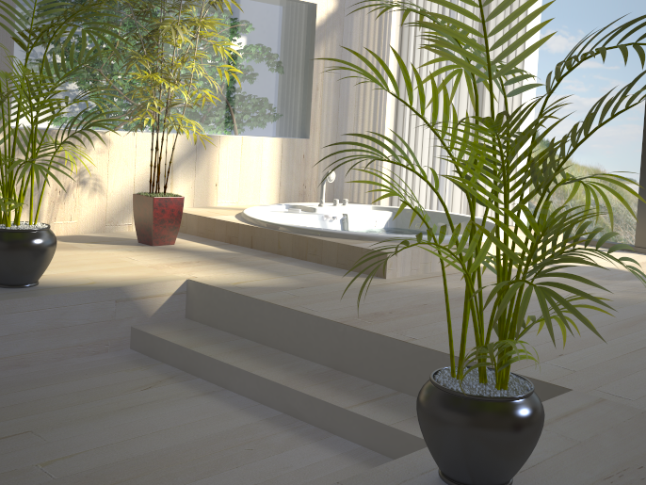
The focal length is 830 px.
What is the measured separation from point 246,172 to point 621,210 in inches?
428

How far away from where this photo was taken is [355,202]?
6238mm

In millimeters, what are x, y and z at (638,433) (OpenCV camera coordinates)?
(774, 465, 2086)

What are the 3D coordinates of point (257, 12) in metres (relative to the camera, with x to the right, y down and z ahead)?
(-0.44, -1.55, 5.52)

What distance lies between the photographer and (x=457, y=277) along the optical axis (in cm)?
408

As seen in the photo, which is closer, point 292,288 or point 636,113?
point 292,288

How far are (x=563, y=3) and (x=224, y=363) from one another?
43.0 ft

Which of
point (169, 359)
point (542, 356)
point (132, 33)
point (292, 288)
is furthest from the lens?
point (132, 33)

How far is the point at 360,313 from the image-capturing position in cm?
321

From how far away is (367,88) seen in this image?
20.8 feet

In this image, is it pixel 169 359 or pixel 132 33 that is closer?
pixel 169 359

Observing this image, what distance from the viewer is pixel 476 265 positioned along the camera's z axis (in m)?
1.64

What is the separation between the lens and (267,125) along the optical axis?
574cm

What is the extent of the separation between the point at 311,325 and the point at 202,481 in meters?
0.93

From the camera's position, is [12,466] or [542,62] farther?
[542,62]

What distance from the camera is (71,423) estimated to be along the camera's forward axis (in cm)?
268

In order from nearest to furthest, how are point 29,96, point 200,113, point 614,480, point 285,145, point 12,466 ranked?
point 614,480
point 12,466
point 29,96
point 200,113
point 285,145

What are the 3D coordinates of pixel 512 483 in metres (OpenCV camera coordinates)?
(0.39, 0.49, 1.76)

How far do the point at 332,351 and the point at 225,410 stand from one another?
1.46 feet

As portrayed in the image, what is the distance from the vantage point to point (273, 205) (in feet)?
17.8

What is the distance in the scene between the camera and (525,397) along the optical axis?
166 cm

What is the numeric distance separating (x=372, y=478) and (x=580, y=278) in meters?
0.60

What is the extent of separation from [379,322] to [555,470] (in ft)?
4.22
